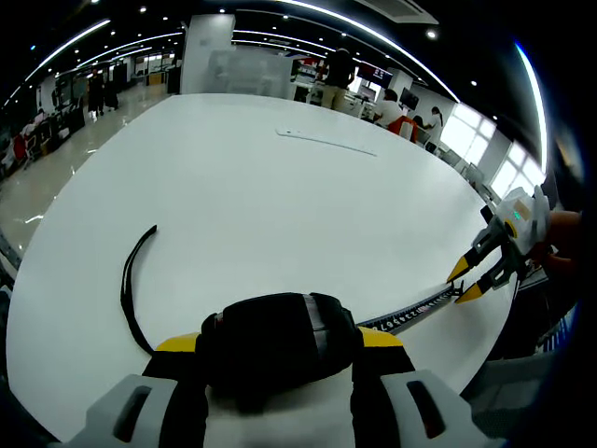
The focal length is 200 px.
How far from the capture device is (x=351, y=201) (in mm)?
281

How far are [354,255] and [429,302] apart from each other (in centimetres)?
11.4

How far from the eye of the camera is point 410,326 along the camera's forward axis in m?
0.166

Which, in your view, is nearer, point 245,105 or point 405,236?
point 405,236

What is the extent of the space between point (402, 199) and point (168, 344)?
39.6 centimetres

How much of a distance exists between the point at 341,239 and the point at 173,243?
188 millimetres

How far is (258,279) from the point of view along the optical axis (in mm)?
175

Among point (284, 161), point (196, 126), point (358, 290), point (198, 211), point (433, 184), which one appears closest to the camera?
point (358, 290)

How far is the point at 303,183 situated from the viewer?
0.939 ft

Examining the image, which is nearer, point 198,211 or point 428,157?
point 198,211

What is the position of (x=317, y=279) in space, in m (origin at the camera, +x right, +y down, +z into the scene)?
(0.029, 0.041, 0.186)

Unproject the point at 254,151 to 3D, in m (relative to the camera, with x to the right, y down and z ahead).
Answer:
(-0.060, -0.152, 0.326)

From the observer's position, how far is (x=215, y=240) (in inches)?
7.58

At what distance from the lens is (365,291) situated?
0.186 meters

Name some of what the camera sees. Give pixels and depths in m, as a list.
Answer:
- case [281,341]: 0.072 m

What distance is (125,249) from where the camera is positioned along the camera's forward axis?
0.160m

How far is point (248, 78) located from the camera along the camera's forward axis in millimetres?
798

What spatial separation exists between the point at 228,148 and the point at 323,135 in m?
0.254
